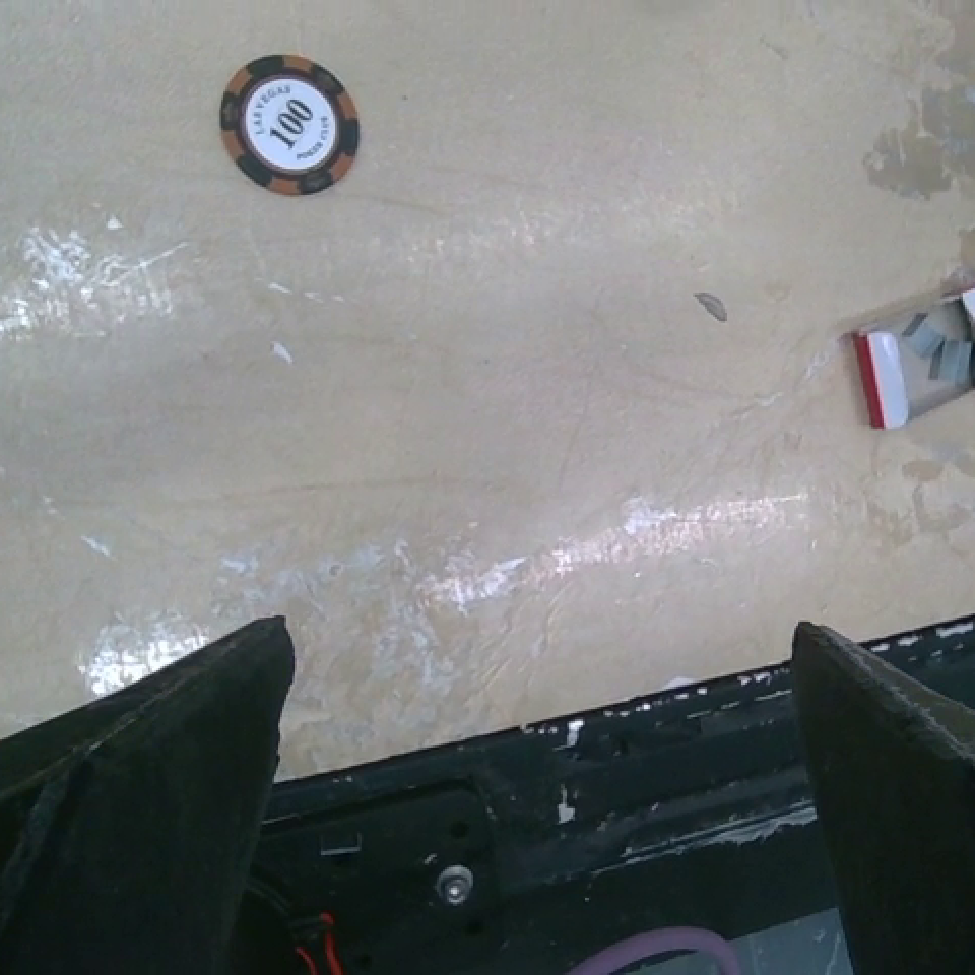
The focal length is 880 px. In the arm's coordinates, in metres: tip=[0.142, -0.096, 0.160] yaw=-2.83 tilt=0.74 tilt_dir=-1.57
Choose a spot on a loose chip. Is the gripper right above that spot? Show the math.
Loose chip: pixel (291, 124)
Spot straight below the gripper: (434, 499)
Gap right in the image ~ -0.042 m
Gap up in the image ~ 0.117 m
Image right, in the arm's axes = (cos(yaw), sin(yaw)) = (cos(-2.83), sin(-2.83)) = (-0.952, -0.307)
Image up, in the arm's axes = (-sin(yaw), cos(yaw)) = (0.307, -0.952)
Move = gap right * image right + gap up * image up = -0.042 * (-0.952, -0.307) + 0.117 * (0.307, -0.952) = (0.076, -0.098) m
New position = tip + move = (0.142, -0.096) + (0.076, -0.098) = (0.218, -0.194) m
Length of the move = sqrt(0.076**2 + (-0.098)**2) = 0.124 m
Lined up (within 0.02 m)? 0.124 >= 0.02, so no
